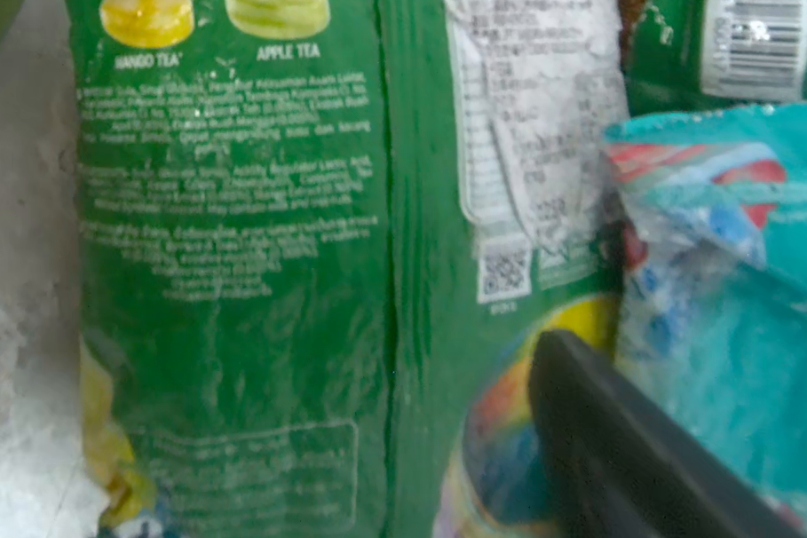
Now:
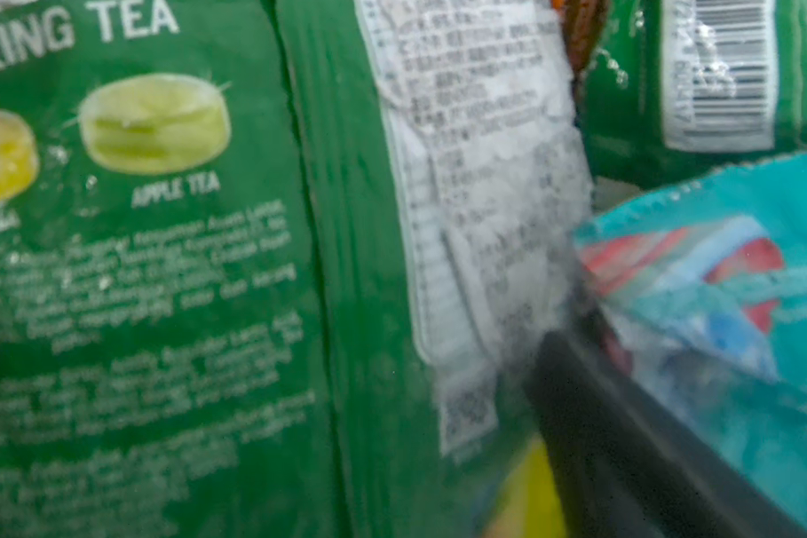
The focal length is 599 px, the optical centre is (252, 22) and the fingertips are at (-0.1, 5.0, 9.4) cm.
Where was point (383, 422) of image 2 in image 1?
[429, 252]
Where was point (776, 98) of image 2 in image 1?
out of view
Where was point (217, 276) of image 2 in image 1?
[313, 118]
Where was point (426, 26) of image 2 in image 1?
out of view
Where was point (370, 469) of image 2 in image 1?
[416, 286]
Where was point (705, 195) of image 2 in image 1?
[726, 123]
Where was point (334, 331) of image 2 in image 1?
[396, 175]
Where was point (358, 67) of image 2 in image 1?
out of view
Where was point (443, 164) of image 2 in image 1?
[494, 70]
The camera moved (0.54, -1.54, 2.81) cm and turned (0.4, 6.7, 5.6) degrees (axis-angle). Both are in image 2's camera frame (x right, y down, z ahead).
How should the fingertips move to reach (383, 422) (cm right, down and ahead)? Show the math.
Same point in image 1: (429, 252)
Lens distortion: small
With the camera's turn undone = (429, 252) rotated by (-0.4, -6.7, -5.6) degrees = (376, 236)
Shift in y = 236 - 422 = -186 px
Pixels from centre = 236 - 22 = 214 px
Depth = (focal length * move down - pixels from centre * move ahead) / shift = (599 * (-1.54) - 214 * 2.81) / (-186) = (-922.46 - 601.34) / (-186) = -1523.8 / (-186) = 8.2 cm
Right of the camera ≈ 1.8 cm
Down from the camera ≈ 5.1 cm
Offset = (right, down, depth) - fingertips = (1.8, 5.1, 8.2) - (-0.1, 5.0, 9.4) = (1.9, 0.1, -1.2) cm
Is that point where the fingertips would close? yes
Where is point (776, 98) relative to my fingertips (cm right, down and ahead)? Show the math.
Same point in image 1: out of view, so can't triangulate
Depth ≈ 10.8 cm
Right of the camera = (x - centre x) * depth / focal length = (776 - 252) * 10.8 / 599 = 9.4 cm
Down from the camera = (y - centre y) * depth / focal length = (98 - 22) * 10.8 / 599 = 1.4 cm
Offset = (right, down, depth) - fingertips = (9.4, 1.4, 10.8) - (-0.1, 5.0, 9.4) = (9.5, -3.6, 1.4) cm
Is that point where the fingertips would close? no
